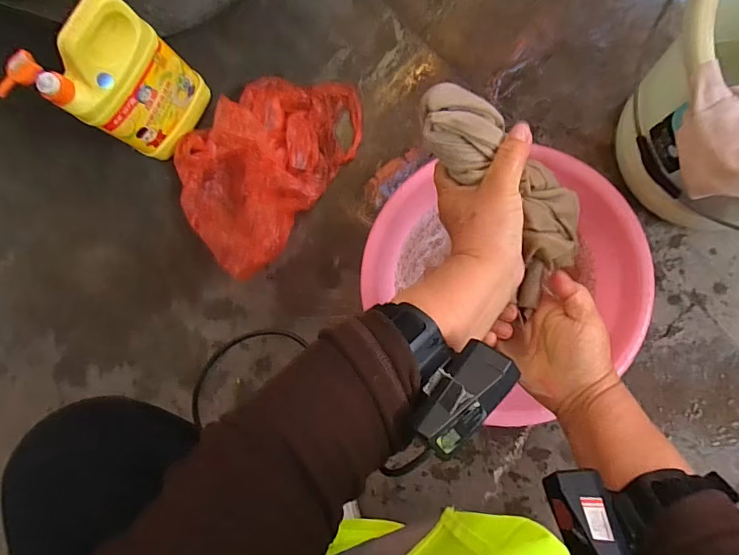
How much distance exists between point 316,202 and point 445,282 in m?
0.42

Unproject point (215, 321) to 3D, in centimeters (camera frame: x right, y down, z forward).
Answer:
(-24.3, 7.0, 69.5)

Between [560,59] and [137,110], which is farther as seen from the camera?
[560,59]

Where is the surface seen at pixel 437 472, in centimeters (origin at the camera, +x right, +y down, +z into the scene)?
(10.1, 28.8, 64.9)

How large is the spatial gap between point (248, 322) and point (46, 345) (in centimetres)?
35.6

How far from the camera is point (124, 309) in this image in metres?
0.72

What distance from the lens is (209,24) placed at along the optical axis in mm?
729

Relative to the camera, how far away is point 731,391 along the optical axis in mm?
600

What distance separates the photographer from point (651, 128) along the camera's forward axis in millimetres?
519

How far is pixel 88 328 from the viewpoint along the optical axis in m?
0.73

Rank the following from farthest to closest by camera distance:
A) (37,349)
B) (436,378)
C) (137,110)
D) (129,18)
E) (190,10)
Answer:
(37,349) > (190,10) > (137,110) > (129,18) > (436,378)

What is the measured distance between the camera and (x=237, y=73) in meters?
0.70

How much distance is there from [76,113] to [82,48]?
0.08m

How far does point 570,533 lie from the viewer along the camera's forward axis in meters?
0.27

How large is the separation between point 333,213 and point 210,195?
7.70 inches

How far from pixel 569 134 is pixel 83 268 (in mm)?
810

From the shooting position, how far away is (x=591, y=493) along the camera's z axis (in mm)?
277

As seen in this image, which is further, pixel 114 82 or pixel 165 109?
pixel 165 109

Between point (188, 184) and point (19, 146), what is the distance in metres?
0.45

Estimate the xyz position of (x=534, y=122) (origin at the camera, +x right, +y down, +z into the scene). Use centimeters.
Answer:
(25.2, -23.6, 66.9)

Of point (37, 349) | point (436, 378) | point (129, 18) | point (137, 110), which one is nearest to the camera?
point (436, 378)

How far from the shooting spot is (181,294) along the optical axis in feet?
2.32

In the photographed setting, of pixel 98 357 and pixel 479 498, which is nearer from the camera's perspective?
pixel 479 498
